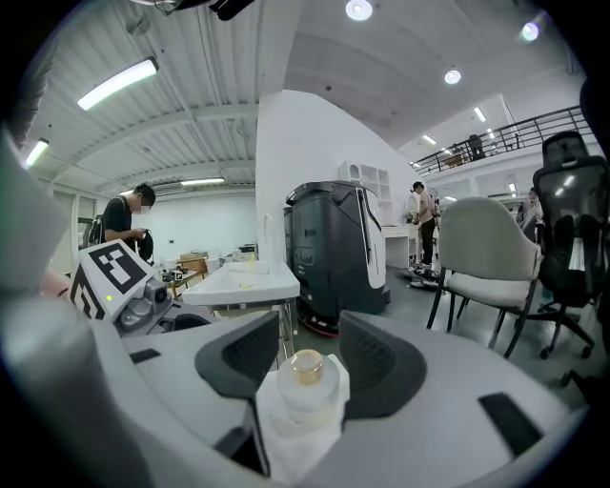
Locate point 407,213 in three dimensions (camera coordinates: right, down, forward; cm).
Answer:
(222.2, -66.9, 284.5)

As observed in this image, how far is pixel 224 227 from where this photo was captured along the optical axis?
413.4 cm

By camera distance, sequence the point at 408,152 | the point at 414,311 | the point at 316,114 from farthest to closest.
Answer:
the point at 408,152, the point at 316,114, the point at 414,311

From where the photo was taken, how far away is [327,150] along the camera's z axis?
7.560 ft

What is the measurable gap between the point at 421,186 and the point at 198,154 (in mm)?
4655

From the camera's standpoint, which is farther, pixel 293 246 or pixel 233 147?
pixel 233 147

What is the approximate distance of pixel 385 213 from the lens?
248.8 cm

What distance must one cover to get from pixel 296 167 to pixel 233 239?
3.206 m

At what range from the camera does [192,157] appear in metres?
2.438

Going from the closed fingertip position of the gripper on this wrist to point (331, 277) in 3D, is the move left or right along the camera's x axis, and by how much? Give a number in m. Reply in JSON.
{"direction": "right", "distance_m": 0.150}

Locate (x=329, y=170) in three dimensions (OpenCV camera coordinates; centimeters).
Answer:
(36.0, -125.6, 233.0)

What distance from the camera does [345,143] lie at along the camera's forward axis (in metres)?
2.417

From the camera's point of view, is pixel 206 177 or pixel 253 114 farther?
pixel 206 177

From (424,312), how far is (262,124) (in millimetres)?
2402

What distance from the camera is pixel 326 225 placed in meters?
0.902

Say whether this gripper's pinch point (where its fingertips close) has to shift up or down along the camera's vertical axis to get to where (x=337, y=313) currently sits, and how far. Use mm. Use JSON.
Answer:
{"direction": "down", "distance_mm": 412}

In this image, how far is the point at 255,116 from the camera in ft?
5.181

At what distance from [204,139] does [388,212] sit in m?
3.629

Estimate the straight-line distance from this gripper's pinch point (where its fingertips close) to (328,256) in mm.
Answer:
798

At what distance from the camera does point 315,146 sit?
2.235 metres

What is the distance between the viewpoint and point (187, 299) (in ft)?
1.524

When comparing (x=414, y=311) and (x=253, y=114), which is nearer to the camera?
(x=414, y=311)

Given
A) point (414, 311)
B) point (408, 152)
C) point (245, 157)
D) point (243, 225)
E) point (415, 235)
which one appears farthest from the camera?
point (408, 152)

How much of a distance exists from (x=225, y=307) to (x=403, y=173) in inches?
157.20

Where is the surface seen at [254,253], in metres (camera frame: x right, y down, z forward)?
(-0.666, 0.128, 1.735)

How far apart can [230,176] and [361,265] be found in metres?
4.027

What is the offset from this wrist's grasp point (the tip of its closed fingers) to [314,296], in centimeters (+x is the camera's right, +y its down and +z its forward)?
(4.6, 32.6, 86.7)
